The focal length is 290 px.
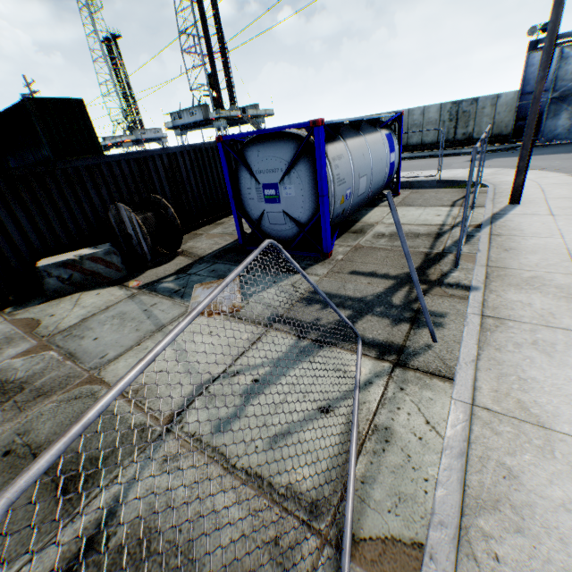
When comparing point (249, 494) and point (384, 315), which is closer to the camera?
point (249, 494)

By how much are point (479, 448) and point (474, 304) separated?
2.63 meters

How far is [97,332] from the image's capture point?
5.43m

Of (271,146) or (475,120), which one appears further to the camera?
(475,120)

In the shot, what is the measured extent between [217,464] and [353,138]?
322 inches

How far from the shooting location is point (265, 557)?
219 cm

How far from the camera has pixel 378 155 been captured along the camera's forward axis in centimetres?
916

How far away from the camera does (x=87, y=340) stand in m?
5.26

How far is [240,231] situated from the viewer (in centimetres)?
838

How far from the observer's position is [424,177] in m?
14.2

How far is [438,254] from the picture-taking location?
21.2ft

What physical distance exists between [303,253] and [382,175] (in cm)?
479

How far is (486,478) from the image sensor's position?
2453mm

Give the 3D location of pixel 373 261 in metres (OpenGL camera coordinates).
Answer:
(2.01, 0.57, -6.59)

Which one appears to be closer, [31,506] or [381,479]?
[381,479]

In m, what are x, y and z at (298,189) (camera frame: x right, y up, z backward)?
(0.31, 2.29, -6.75)

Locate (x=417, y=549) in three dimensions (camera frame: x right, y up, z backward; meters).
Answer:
(0.97, -1.94, -2.11)

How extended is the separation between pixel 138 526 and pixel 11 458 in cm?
200

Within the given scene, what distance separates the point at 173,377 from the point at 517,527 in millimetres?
3888

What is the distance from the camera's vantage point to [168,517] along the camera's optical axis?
252cm

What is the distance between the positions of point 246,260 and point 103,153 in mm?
18135

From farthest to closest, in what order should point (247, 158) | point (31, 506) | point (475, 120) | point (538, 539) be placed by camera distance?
point (475, 120)
point (247, 158)
point (31, 506)
point (538, 539)

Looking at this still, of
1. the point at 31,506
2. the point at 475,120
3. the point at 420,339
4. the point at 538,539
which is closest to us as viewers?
the point at 538,539
